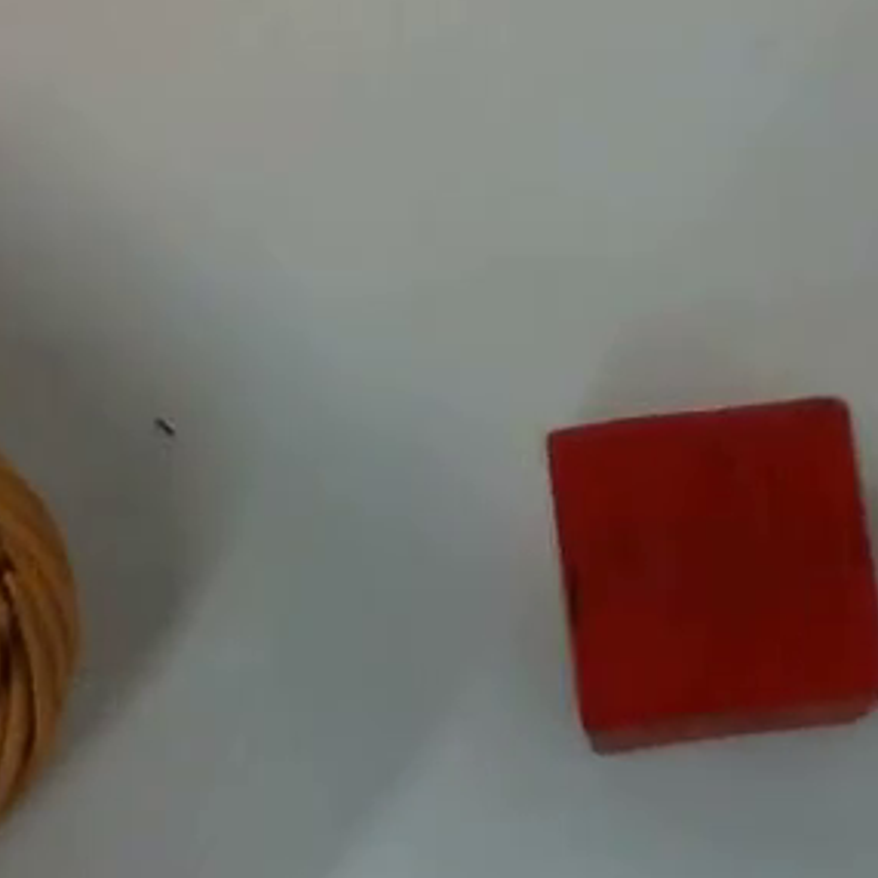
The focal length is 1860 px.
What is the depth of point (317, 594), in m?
0.348
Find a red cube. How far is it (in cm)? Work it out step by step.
Location: (713, 529)
Edge pixels: (566, 592), (870, 552)
Span in pixels = sqrt((870 - 566)^2 + (592 - 552)^2) = 307 px
Physical span: about 4.8 cm
Depth = focal length * physical span / span in pixels = 1860 * 4.8 / 307 = 29.1 cm
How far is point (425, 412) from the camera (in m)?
0.353
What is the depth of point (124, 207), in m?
0.362
